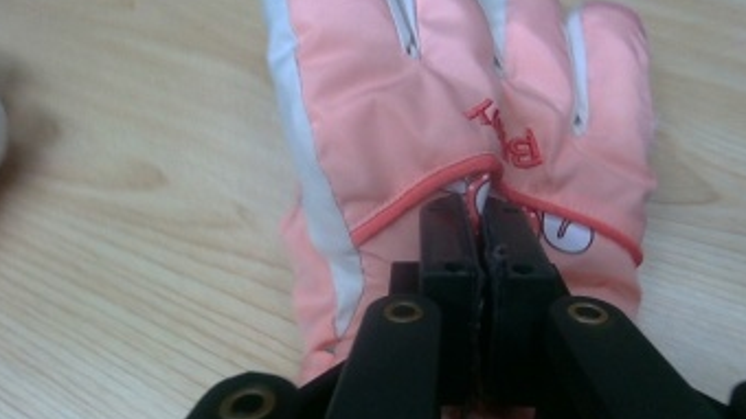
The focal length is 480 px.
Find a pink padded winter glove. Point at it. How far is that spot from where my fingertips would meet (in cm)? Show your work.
Where the fingertips would meet: at (458, 244), depth ≈ 11.2 cm
Pink padded winter glove: at (442, 91), depth ≈ 12.0 cm
Ahead = object depth − fingertip depth = 12.0 − 11.2 = 0.8 cm
Right of the fingertips ≈ -0.3 cm
Down from the fingertips ≈ -3.8 cm
Straight-line distance = √(ahead² + right² + down²) = √(0.8² + (-0.3)² + (-3.8)²) = 3.9 cm
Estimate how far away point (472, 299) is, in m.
0.079
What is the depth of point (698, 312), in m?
0.126
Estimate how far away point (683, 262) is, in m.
0.132
